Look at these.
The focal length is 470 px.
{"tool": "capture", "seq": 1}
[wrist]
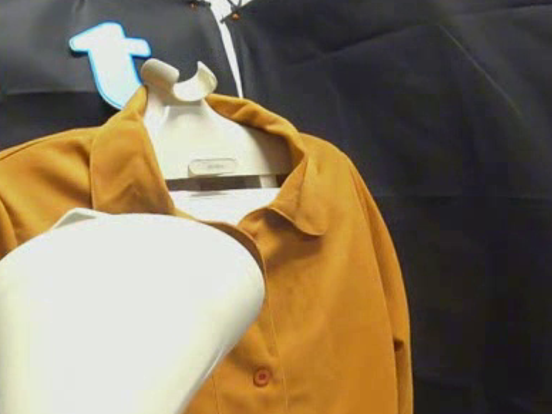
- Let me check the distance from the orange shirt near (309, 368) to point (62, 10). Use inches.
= 41.3
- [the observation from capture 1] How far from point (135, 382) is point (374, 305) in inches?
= 15.8
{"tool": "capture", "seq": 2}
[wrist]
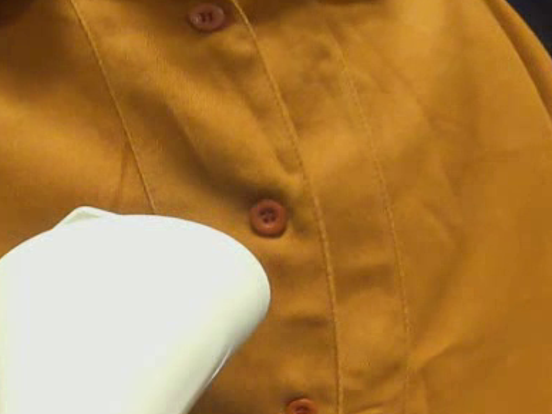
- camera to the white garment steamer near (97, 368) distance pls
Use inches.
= 4.5
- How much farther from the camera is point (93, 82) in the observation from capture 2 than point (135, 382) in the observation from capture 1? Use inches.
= 2.8
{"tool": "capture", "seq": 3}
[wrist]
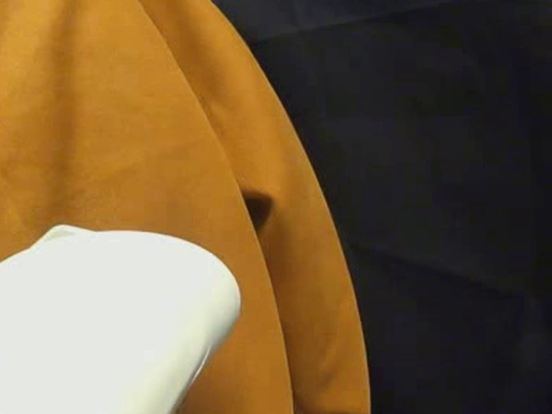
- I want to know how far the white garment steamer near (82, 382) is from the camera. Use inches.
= 4.3
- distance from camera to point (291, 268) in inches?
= 10.0
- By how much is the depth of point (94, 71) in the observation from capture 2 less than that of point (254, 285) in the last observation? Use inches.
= 1.6
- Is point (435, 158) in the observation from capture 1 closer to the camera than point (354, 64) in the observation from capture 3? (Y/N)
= N
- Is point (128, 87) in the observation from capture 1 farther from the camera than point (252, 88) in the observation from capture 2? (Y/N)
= Y
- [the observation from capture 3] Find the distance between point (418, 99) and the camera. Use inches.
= 23.7
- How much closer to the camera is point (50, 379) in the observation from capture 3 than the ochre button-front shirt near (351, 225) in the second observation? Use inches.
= 3.9
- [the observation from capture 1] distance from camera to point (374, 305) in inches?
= 19.0
